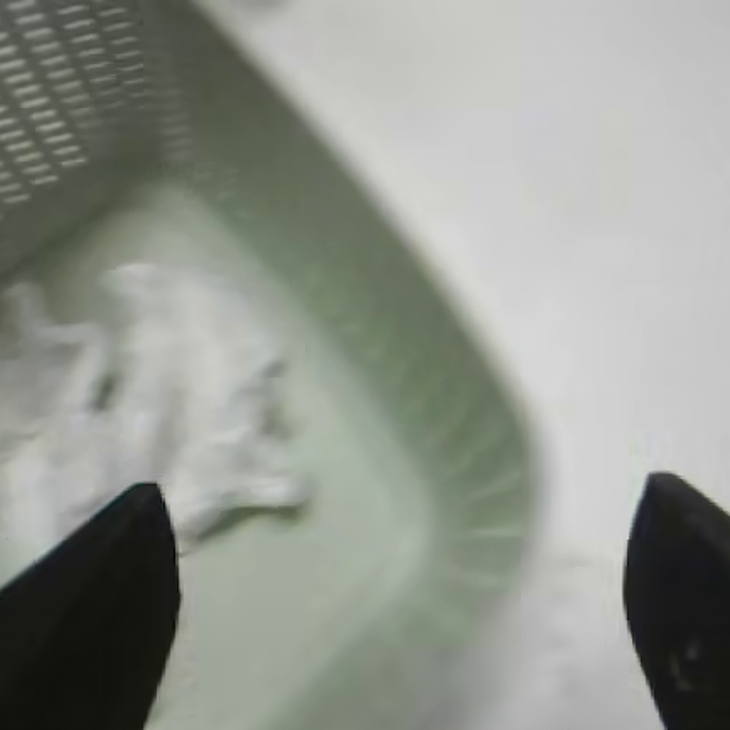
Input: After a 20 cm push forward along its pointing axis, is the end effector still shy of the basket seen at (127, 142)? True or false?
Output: True.
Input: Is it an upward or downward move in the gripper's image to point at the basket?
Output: Up, in its own frame.
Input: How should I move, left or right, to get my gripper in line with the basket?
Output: Left, judging by the image.
